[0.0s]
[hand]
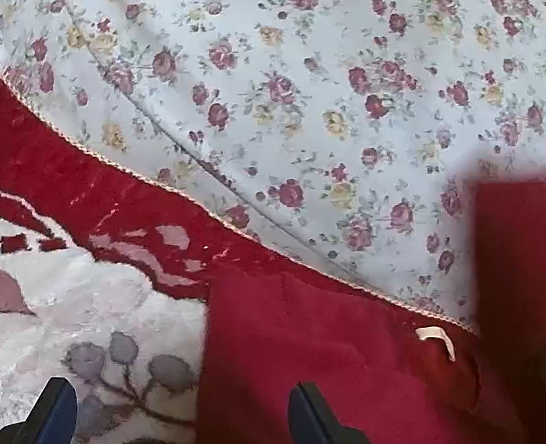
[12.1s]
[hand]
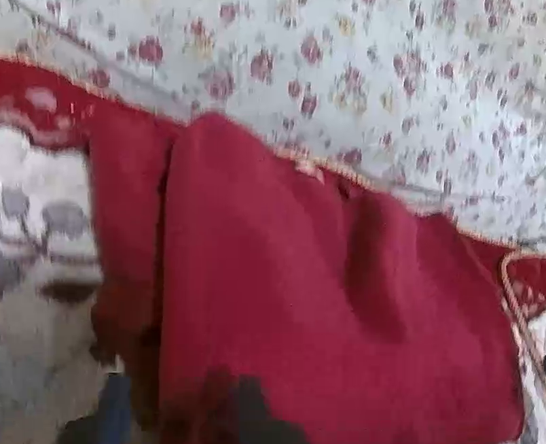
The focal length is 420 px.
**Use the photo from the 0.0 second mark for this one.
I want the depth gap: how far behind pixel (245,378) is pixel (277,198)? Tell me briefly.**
Taking pixel (245,378) as the reference, pixel (277,198) is farther away by 7.7in.

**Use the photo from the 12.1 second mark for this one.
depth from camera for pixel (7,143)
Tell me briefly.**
From where the picture was taken, pixel (7,143) is about 8.3in away.

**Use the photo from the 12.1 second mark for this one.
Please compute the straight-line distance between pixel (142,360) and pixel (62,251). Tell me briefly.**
In the real scene, pixel (142,360) and pixel (62,251) are separated by 2.8in, point to point.

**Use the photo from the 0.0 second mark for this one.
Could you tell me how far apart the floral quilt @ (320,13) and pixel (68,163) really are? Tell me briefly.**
From the floral quilt @ (320,13) to pixel (68,163) it is 11.2in.

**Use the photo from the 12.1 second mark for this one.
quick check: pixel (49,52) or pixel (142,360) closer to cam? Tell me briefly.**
Weighing pixel (49,52) against pixel (142,360) for camera distance, the nearer is pixel (142,360).

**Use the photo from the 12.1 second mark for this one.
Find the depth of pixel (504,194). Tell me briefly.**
Relative to the camera, pixel (504,194) sits at a depth of 25.9in.

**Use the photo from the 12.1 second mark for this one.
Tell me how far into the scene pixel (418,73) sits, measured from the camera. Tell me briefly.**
Pixel (418,73) appears at a camera distance of 20.0in.

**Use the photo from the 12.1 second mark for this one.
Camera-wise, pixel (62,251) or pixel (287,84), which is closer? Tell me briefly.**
Out of pixel (62,251) and pixel (287,84), closest to the camera is pixel (62,251).

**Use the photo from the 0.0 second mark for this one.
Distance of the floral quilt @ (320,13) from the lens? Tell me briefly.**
From where the picture was taken, the floral quilt @ (320,13) is about 15.2in away.

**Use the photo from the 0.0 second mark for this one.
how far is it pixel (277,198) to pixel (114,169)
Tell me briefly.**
A string stretched from pixel (277,198) to pixel (114,169) would measure 6.0in.

